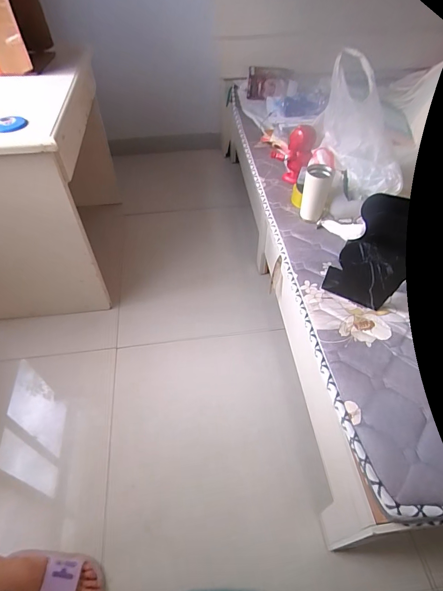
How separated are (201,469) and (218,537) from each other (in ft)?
0.63

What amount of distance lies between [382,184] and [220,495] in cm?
109.7

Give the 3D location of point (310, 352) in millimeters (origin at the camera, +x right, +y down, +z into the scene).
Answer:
(313, 203, 1234)

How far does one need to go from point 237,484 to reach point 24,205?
3.479ft

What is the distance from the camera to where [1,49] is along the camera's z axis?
110.7 centimetres

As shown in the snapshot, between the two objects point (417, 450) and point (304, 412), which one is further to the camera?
point (304, 412)

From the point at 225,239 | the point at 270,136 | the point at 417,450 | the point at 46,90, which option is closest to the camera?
the point at 417,450

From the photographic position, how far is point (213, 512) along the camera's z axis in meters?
1.03

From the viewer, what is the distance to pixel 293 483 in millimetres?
1041

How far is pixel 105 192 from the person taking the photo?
6.124 feet

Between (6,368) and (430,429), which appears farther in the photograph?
(6,368)

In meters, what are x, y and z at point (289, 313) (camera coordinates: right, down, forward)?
(0.250, 0.067, 1.275)

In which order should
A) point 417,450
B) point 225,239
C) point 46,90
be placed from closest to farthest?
point 417,450, point 46,90, point 225,239

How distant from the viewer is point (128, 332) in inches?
56.61

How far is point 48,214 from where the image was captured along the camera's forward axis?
107.2 cm

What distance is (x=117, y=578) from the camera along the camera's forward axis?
0.93m

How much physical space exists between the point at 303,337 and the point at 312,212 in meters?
0.43

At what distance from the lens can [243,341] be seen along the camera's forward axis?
1378mm

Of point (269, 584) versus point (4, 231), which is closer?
point (269, 584)

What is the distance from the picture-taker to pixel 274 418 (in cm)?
118.9

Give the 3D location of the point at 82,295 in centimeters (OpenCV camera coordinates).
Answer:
(-56.7, 0.1, 142.7)

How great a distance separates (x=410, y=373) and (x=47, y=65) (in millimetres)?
1565

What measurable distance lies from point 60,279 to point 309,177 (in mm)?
980
